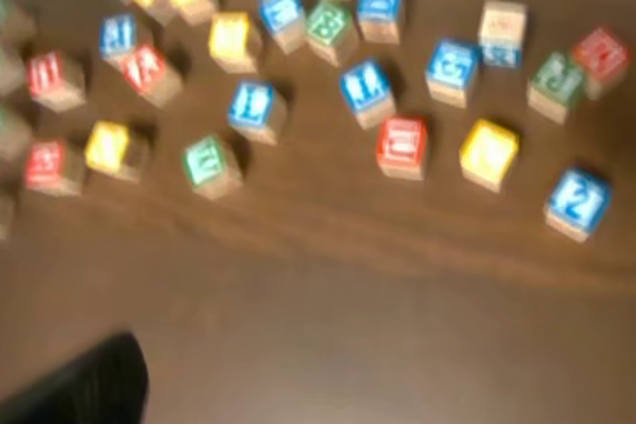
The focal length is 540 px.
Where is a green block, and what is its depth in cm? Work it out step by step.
Position in the image: (560, 77)
Endpoints: (542, 65), (580, 94)
Size in pixels = √((580 - 542)² + (94 - 65)²) = 48 px
Actual size ≈ 3.4 cm
Distance = focal length × actual size / size in pixels = 540 × 3.4 / 48 = 38.2 cm
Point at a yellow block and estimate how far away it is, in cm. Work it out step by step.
Position in the image: (111, 136)
Endpoints: (100, 169), (114, 124)
Size in pixels = √((114 - 100)² + (169 - 124)²) = 47 px
Actual size ≈ 3.6 cm
Distance = focal length × actual size / size in pixels = 540 × 3.6 / 47 = 41.4 cm
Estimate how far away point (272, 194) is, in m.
0.416
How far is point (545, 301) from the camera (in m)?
0.361
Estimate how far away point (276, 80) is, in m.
0.448
